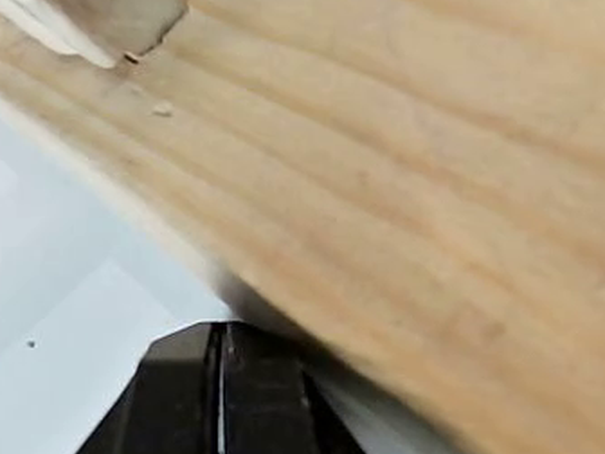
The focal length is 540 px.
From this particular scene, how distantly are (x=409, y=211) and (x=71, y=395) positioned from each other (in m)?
0.072

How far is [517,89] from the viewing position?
80mm

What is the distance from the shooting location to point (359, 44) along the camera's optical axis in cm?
9.0

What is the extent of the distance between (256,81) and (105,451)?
0.062 metres

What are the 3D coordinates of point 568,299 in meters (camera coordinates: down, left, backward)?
(0.009, -0.030, -0.068)

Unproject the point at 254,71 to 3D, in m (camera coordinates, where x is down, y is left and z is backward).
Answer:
(-0.025, 0.008, -0.093)

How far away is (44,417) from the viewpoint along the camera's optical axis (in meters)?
0.098

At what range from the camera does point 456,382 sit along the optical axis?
6.5 centimetres

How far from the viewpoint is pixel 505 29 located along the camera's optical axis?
85 millimetres

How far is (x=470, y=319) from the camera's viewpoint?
0.224 feet

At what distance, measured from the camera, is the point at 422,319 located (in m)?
0.069

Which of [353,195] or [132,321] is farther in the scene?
[132,321]

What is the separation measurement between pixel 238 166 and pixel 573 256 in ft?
0.151

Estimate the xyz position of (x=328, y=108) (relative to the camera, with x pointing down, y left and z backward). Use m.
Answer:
(-0.017, -0.004, -0.086)

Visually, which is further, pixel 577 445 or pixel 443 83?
pixel 443 83

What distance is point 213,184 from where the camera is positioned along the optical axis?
0.086 metres

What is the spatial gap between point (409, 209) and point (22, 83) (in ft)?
0.265

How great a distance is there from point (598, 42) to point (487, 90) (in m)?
0.014

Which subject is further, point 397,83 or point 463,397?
point 397,83

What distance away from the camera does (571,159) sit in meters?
0.075
